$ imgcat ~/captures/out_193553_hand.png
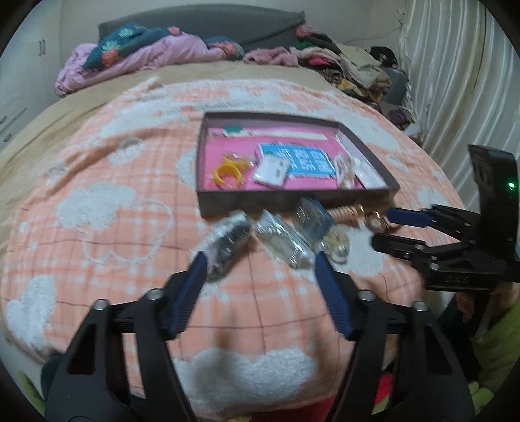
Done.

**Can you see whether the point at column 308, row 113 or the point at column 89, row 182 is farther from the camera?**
the point at column 308, row 113

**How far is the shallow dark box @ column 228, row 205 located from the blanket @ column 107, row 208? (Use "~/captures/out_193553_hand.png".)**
16.4 centimetres

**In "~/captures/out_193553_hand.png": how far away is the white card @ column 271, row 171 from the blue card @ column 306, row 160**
7.9 centimetres

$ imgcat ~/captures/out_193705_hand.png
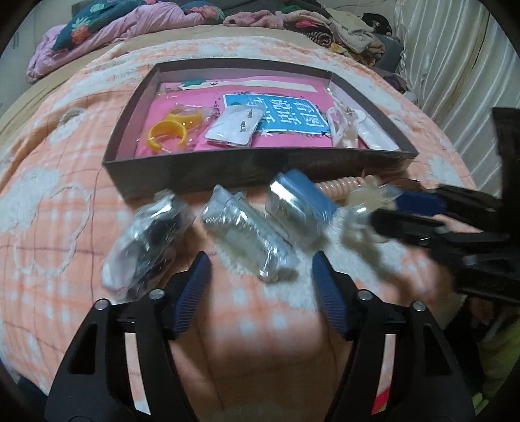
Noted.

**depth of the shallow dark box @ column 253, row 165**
13.3 centimetres

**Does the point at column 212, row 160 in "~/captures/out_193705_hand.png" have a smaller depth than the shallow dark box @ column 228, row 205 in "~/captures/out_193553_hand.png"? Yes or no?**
yes

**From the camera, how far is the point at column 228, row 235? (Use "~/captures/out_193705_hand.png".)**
12.5 centimetres

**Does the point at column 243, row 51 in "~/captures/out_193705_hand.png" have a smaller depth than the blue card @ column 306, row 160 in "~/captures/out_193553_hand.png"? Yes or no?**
no

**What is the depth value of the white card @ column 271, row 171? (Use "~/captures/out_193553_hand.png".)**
28.0 centimetres

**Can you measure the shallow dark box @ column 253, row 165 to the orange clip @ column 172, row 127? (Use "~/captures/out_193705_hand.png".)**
9.4 centimetres

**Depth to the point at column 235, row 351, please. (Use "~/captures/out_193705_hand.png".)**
9.3 centimetres

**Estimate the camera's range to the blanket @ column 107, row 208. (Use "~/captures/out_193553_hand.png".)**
20.7 centimetres

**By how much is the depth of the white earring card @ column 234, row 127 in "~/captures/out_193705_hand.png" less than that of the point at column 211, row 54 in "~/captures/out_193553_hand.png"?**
93.1 centimetres

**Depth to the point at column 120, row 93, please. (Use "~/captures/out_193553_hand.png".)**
60.8 centimetres

